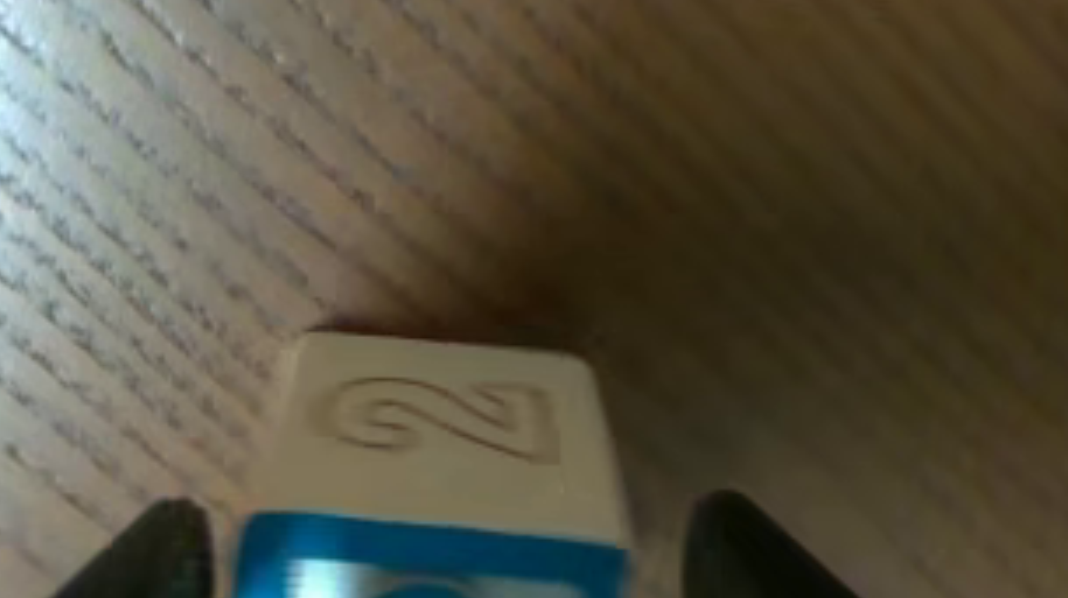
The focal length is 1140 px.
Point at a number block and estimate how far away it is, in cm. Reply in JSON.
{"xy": [435, 533], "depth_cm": 8.2}
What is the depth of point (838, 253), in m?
0.109
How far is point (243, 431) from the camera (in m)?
0.116
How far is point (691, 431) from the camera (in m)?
0.115
